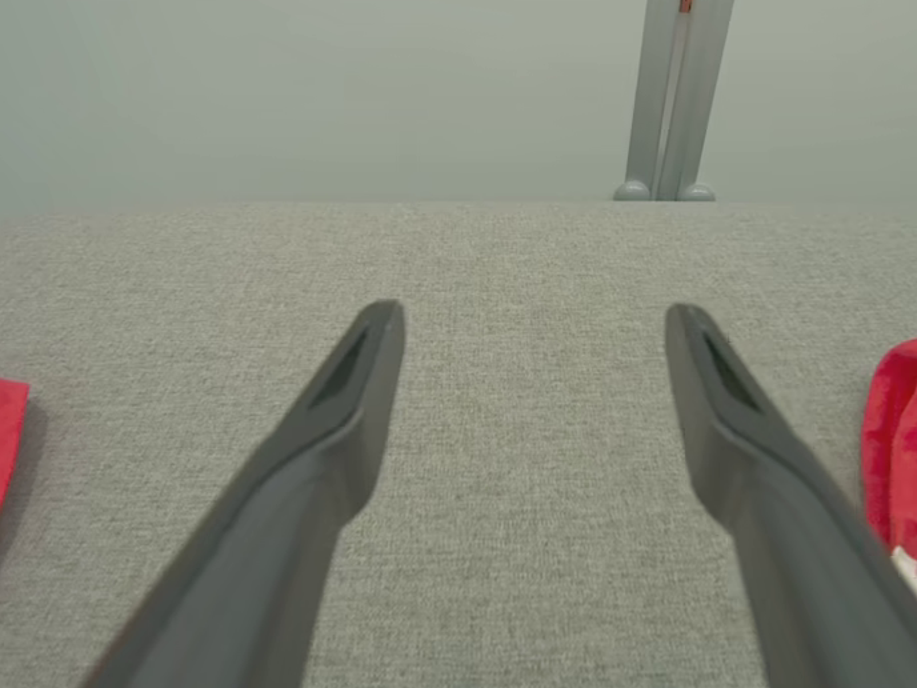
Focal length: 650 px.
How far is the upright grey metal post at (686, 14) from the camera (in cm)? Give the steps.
True span ≈ 7.8 cm
Edges: (647, 9), (730, 21)
Span in pixels = √((730 - 647)² + (21 - 9)²) = 84 px
Depth = focal length × true span / span in pixels = 650 × 7.8 / 84 = 60.4 cm
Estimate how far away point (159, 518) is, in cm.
19.6
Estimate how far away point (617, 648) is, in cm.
16.8
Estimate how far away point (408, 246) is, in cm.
33.3
